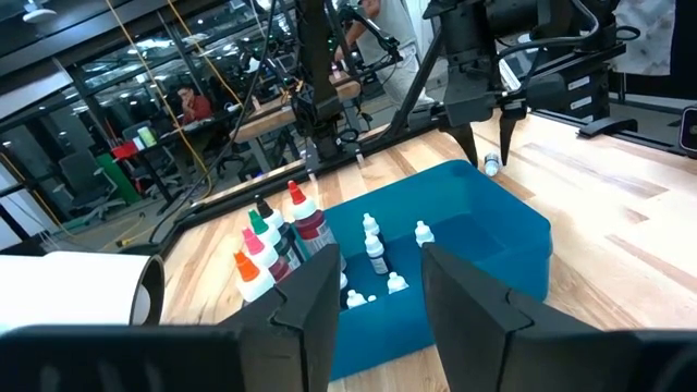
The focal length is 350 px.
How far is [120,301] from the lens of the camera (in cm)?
30.5

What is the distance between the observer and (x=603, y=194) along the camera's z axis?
1.201ft

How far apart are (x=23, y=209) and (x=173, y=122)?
1499 millimetres

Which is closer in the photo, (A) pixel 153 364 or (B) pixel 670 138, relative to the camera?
(A) pixel 153 364

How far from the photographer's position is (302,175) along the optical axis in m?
0.768

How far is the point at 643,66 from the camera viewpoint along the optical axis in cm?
185.2

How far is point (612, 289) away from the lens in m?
0.270

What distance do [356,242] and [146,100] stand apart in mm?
3712

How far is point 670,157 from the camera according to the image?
378 millimetres

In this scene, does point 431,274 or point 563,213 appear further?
point 563,213

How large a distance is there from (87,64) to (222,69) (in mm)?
1192

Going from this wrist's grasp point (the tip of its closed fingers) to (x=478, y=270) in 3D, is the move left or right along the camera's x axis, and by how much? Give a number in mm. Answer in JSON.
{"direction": "right", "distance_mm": 20}

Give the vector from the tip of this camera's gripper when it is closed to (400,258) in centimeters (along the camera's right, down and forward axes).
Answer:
(4.6, 4.8, 29.2)

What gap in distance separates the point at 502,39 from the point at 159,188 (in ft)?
11.974

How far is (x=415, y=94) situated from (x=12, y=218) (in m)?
3.777

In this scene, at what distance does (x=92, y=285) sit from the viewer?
0.305 meters

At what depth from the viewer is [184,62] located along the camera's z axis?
333.9cm

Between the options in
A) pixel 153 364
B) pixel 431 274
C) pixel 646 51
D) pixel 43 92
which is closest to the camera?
pixel 153 364

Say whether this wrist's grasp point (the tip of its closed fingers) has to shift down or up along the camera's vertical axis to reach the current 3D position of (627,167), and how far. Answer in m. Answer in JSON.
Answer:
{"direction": "up", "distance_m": 0.055}

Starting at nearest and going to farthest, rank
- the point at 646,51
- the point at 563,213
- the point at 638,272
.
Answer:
the point at 638,272 → the point at 563,213 → the point at 646,51

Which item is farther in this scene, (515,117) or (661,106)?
(661,106)

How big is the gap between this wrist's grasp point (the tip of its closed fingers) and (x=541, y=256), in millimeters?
196

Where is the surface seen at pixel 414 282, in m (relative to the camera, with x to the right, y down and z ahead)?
(0.064, 0.084, 0.358)

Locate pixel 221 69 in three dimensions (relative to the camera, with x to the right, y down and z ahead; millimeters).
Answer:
(-1262, -1269, 3415)

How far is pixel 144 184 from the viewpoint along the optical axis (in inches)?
140.49

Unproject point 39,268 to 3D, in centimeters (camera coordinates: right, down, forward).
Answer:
(-27.4, 6.1, 30.6)

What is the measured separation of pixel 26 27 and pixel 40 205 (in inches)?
60.35
